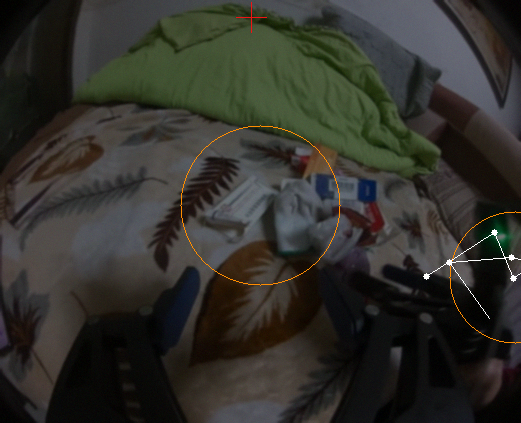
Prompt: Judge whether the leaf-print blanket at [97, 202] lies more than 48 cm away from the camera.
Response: nope

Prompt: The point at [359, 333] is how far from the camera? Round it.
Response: about 6 cm

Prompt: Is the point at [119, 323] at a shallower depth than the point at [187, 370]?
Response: yep

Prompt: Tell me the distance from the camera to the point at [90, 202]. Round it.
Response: about 19 cm

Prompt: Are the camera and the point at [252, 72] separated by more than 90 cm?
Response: nope

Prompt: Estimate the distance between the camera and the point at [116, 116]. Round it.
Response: about 35 cm

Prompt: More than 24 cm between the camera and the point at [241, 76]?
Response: yep

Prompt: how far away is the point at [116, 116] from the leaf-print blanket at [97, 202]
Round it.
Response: about 31 cm

